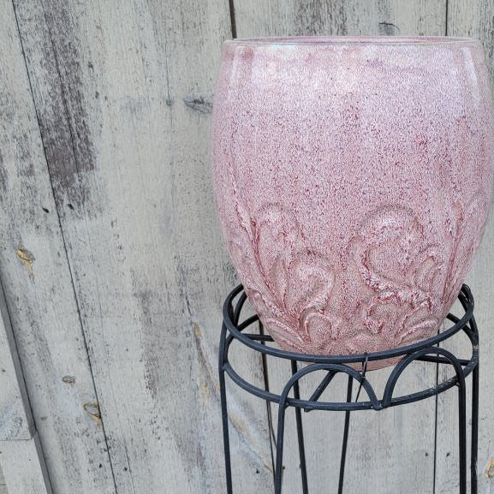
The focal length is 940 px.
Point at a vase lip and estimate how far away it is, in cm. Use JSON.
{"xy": [349, 39], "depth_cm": 81.5}
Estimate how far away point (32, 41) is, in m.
0.99
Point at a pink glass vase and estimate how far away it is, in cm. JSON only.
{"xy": [354, 183], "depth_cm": 75.8}
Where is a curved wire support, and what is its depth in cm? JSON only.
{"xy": [347, 361], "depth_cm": 82.3}
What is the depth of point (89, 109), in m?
1.02
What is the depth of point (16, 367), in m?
1.12
